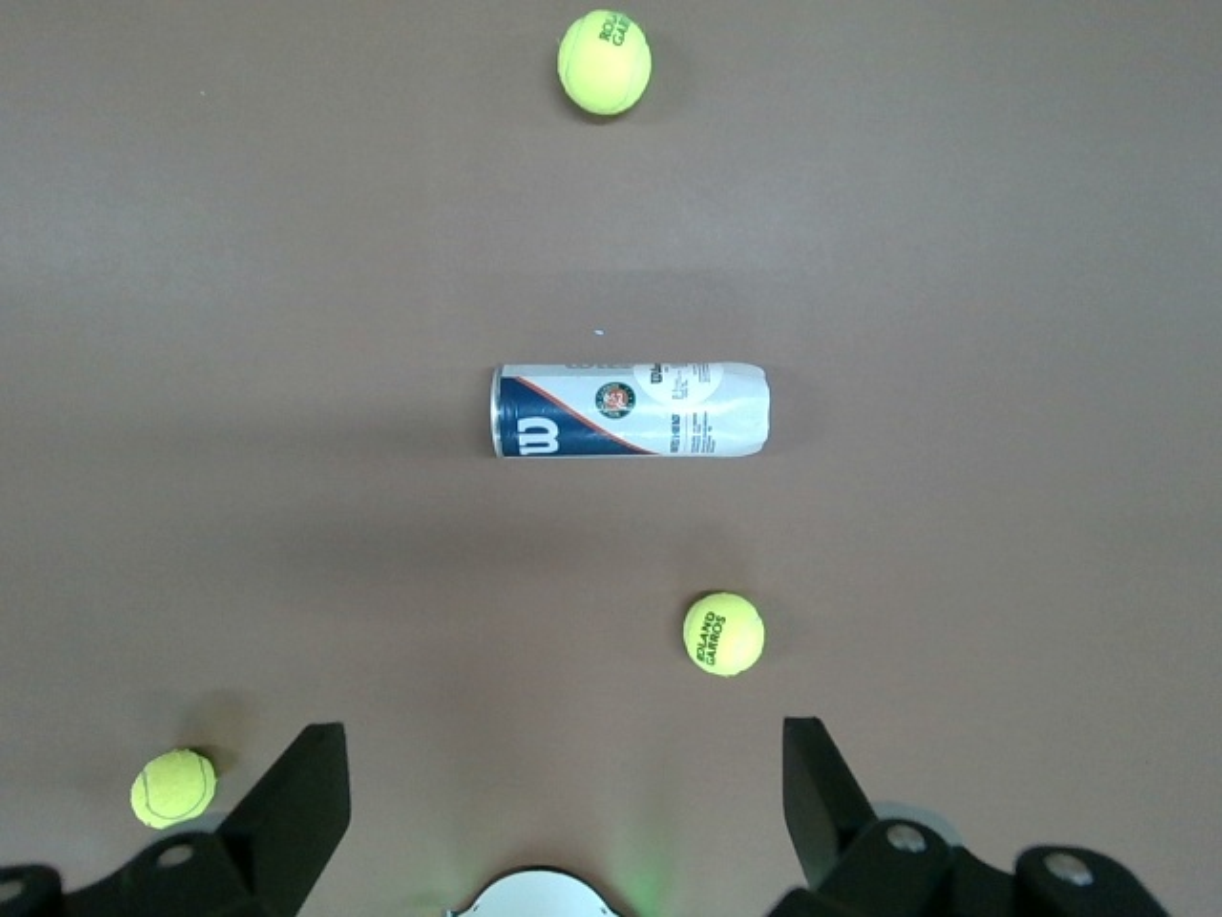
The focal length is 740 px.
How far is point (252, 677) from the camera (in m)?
0.682
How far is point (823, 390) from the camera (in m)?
0.620
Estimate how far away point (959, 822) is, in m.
0.702
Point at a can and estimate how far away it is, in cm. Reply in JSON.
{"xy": [575, 409], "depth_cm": 55.3}
